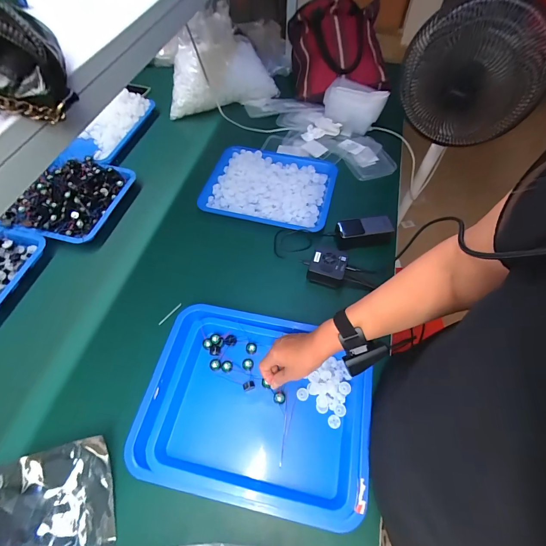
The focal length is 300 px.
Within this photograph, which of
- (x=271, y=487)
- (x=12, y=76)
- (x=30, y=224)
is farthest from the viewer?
(x=30, y=224)

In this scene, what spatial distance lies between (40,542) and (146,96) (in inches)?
42.27

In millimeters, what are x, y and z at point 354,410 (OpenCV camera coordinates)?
(142, 239, 514)

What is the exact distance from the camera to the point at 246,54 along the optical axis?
0.831 m

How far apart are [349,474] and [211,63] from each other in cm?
97.6

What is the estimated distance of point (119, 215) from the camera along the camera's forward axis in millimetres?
776

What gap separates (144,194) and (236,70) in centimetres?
43.5

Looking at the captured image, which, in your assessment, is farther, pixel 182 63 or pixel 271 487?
pixel 182 63

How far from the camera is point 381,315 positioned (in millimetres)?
405

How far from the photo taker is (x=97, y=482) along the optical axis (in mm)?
461

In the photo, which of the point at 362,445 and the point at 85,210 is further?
the point at 85,210

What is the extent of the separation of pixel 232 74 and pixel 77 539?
3.410 ft

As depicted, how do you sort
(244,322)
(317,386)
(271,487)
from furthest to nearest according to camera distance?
(244,322), (317,386), (271,487)

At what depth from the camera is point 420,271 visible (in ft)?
1.251

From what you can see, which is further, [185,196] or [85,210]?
[185,196]

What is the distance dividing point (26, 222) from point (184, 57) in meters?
0.599

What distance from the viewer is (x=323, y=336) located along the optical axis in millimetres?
447

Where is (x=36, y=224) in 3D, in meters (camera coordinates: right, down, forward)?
(-0.553, -0.112, 0.692)

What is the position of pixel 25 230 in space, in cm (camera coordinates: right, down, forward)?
(-57.8, -10.0, 69.1)

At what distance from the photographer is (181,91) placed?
860 millimetres

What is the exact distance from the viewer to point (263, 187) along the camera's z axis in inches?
30.30

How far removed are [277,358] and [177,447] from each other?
22.5cm

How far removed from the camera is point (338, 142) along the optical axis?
877 millimetres
